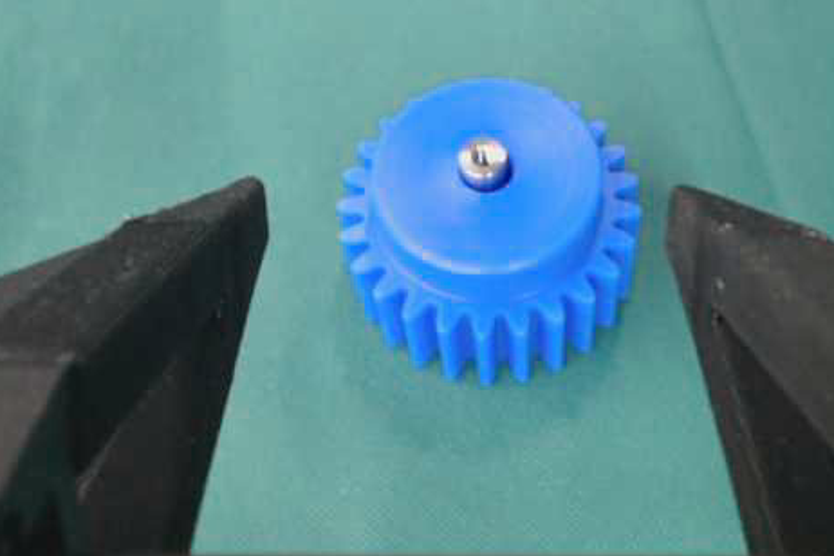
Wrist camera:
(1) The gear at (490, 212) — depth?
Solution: About 287 millimetres
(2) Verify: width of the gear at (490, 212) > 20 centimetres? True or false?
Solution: False
